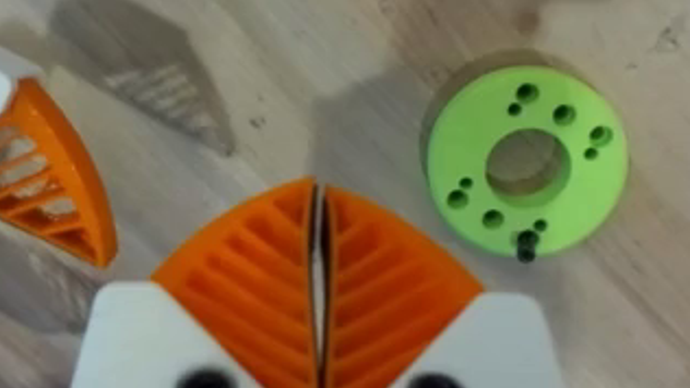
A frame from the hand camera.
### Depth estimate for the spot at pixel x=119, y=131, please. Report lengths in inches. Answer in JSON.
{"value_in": 15.4}

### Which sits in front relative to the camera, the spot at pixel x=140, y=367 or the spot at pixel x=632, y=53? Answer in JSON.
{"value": "spot at pixel x=140, y=367"}

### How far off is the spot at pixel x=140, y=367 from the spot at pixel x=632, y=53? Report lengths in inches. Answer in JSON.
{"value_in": 12.3}

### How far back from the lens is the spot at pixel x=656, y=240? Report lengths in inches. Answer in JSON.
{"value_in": 15.6}

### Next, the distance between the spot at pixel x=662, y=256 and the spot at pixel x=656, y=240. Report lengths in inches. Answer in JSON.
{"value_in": 0.3}

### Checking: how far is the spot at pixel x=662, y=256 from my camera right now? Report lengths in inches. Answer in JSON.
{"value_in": 15.7}

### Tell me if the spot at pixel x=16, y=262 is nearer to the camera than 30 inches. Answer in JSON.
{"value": true}

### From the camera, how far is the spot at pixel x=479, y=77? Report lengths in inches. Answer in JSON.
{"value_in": 14.5}

